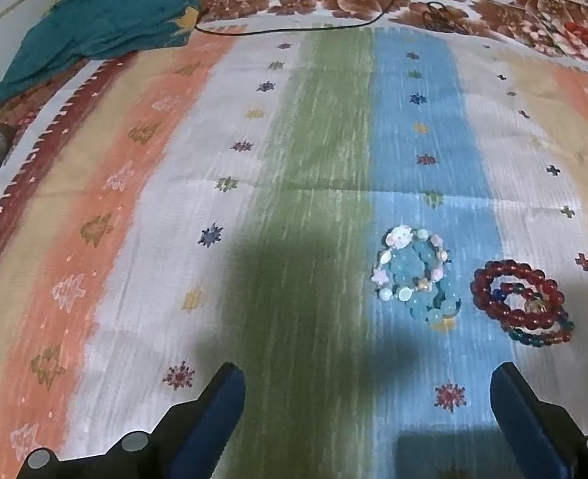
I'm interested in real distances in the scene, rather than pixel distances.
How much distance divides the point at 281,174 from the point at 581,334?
30.3cm

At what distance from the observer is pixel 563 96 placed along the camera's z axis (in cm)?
43.9

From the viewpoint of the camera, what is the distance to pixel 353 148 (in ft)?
1.221

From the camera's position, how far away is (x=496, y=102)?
41.7 cm

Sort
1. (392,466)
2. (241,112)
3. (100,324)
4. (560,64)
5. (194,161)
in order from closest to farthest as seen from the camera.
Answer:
(392,466) < (100,324) < (194,161) < (241,112) < (560,64)

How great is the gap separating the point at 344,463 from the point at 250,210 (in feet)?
0.709

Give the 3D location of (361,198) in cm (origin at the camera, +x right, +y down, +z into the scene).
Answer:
(6.0, -3.7, 32.9)

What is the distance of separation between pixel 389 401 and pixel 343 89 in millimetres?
365

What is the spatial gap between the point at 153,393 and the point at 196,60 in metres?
0.477

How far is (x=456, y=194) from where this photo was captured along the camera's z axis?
32.4cm

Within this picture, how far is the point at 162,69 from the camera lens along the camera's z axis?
0.516 meters

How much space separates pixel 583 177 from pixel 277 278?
14.06 inches

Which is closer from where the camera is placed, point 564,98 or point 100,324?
point 100,324

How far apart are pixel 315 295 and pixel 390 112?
250mm

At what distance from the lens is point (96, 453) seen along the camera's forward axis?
0.206m

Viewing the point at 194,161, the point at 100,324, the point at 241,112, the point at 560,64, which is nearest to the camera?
the point at 100,324

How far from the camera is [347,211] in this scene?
12.64 inches

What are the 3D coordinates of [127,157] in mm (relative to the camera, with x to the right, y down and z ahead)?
(-193, -95, 391)

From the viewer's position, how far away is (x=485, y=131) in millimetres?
380

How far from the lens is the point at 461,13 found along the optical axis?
0.596 meters

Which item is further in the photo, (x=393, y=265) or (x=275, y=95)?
(x=275, y=95)

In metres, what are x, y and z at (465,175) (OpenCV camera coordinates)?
(0.166, -0.066, 0.337)

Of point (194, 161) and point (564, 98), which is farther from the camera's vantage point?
point (564, 98)
